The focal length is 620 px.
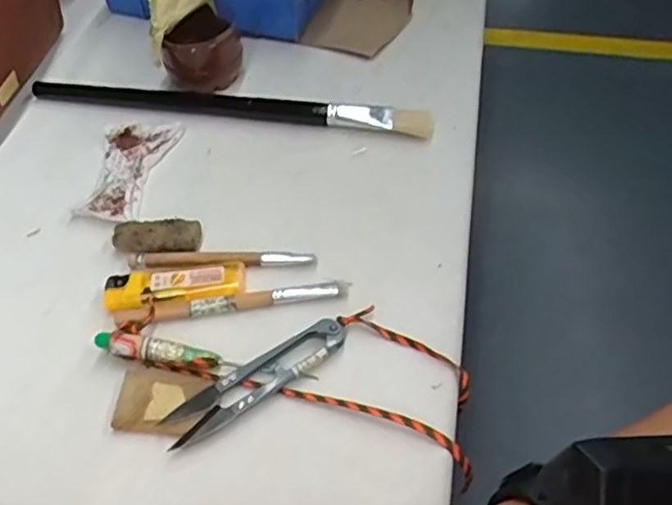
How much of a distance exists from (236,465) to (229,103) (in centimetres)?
26.6

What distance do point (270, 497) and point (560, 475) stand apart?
5.19 inches

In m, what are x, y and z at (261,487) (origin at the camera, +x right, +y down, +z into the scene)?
(-0.035, 0.110, 0.290)

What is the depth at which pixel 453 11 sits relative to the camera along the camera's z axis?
536 mm

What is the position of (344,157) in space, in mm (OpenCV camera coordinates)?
(6, -67, 439)

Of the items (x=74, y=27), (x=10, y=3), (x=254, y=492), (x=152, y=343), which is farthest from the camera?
(x=74, y=27)

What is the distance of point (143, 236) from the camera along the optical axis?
0.374m

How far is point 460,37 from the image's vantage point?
1.681 feet

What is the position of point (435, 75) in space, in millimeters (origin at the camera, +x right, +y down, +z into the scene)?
(78, -138, 483)

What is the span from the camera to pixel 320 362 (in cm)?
32.5

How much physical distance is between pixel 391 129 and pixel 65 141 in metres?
0.232

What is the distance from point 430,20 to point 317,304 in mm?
308

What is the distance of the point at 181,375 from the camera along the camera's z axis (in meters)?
0.322

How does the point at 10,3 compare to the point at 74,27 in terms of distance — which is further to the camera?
the point at 74,27

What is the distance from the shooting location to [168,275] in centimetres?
35.3

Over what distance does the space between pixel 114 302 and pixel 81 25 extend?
1.059 ft

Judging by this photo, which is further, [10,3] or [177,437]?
[10,3]

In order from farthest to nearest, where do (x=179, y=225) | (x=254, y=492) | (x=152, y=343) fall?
1. (x=179, y=225)
2. (x=152, y=343)
3. (x=254, y=492)

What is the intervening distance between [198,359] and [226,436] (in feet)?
0.142

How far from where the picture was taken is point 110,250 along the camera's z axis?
377 mm

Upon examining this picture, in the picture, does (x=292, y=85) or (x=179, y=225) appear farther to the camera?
(x=292, y=85)

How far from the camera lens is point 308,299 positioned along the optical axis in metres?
0.352

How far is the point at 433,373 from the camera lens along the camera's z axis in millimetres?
324
